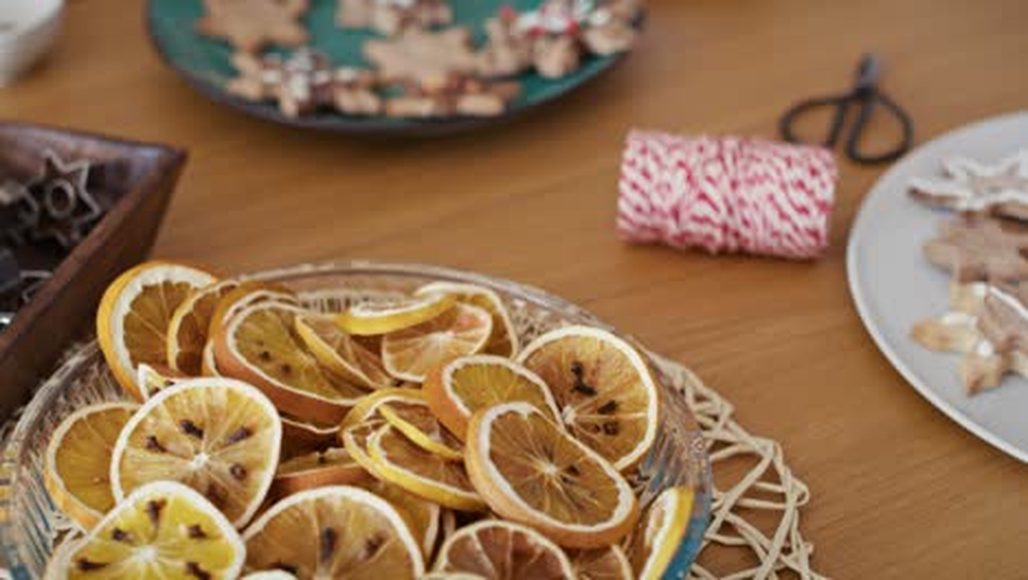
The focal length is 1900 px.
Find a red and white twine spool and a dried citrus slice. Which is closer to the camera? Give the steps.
Red and white twine spool: at (725, 194), depth ≈ 89.6 cm
Dried citrus slice: at (203, 444), depth ≈ 72.3 cm
Compare the depths: 72.3 < 89.6
Answer: dried citrus slice
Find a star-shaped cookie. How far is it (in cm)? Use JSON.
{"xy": [425, 56], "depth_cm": 102.0}
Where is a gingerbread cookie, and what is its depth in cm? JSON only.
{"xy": [453, 99], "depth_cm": 96.5}
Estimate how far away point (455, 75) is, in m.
0.99
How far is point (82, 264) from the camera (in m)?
0.81
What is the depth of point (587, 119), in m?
1.02
